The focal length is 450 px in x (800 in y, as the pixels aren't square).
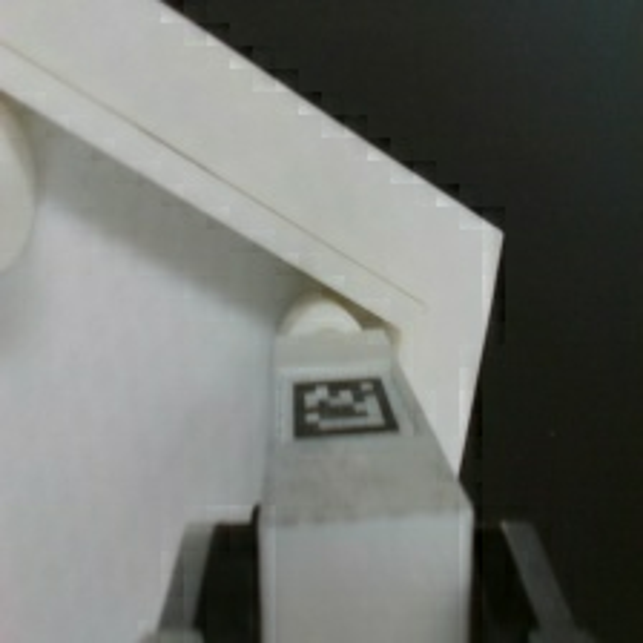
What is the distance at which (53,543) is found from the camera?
0.157m

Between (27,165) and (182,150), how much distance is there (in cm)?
5.3

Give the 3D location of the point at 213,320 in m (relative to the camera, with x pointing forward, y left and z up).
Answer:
(0.159, 0.039, -0.001)

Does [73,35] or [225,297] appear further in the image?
[225,297]

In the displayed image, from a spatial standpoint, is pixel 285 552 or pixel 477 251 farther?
pixel 477 251

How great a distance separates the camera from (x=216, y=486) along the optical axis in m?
0.163

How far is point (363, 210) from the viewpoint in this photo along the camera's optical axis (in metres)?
0.137

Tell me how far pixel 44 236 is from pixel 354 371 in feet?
0.370

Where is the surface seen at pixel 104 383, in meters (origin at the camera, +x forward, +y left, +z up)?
(0.156, 0.076, -0.013)

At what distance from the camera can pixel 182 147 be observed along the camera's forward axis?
12.9 cm

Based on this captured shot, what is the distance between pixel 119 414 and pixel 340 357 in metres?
0.091

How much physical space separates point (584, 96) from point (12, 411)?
8.51 inches

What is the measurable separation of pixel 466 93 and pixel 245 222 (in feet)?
0.295

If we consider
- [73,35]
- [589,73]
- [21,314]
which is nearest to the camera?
[73,35]

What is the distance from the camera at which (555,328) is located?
17.9 centimetres

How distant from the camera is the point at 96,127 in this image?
0.410 feet

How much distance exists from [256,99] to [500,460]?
0.121 meters

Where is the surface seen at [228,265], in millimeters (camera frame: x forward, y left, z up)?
(158, 34, 10)

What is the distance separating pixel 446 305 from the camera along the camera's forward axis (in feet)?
0.467

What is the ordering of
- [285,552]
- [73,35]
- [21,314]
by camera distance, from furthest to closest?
[21,314] → [73,35] → [285,552]

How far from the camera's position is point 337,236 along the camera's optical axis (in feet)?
0.448

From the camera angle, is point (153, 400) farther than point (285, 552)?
Yes

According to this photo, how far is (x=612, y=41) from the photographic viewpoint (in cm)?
17.6
